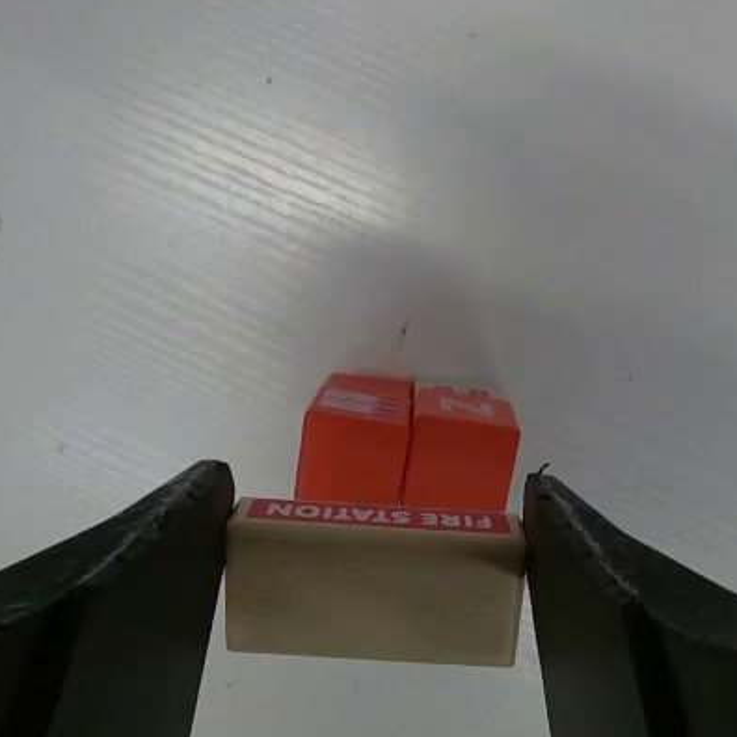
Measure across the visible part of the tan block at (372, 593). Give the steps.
Real size ≈ 3.0 cm
Edge pixels: (369, 657), (378, 509)
Size in the image = √((378 − 369)² + (657 − 509)²) = 148 px
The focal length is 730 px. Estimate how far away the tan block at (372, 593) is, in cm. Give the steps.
Distance from the camera = focal length × real size ÷ size in the image = 730 × 3.0 ÷ 148 = 14.8 cm
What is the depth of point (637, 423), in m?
0.260
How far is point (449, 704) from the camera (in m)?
0.295
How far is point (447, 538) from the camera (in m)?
0.142
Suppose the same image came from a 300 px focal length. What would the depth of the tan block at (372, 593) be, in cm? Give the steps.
Distance from the camera = focal length × real size ÷ size in the image = 300 × 3.0 ÷ 148 = 6.1 cm
